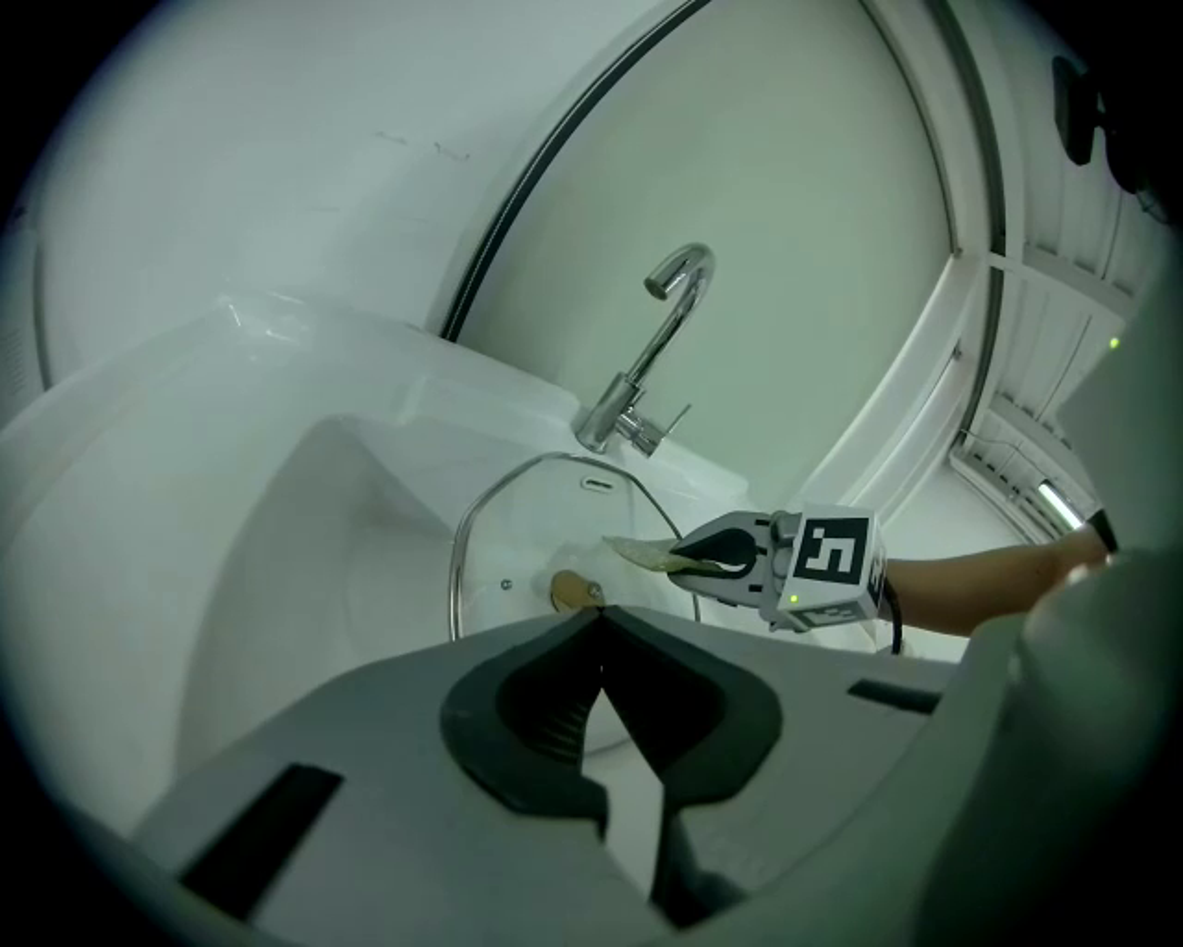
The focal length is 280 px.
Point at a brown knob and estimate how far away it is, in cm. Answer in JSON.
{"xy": [577, 589], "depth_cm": 29.9}
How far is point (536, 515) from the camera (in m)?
0.340
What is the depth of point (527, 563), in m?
0.343
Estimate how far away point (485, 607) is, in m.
0.265
